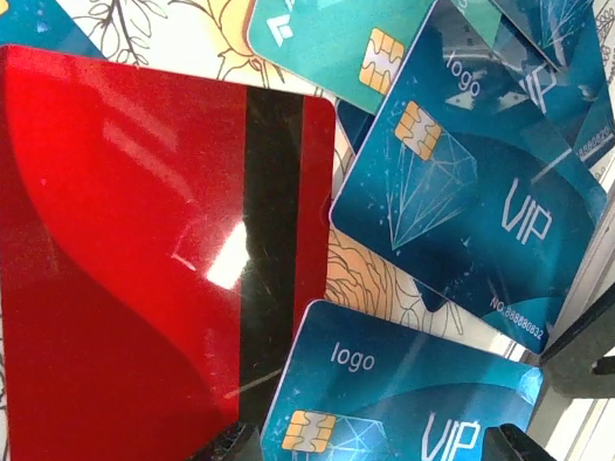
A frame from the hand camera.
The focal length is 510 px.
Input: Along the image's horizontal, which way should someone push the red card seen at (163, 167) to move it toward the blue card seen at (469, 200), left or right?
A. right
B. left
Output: A
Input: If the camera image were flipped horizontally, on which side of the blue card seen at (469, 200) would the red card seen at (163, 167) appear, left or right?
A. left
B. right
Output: B
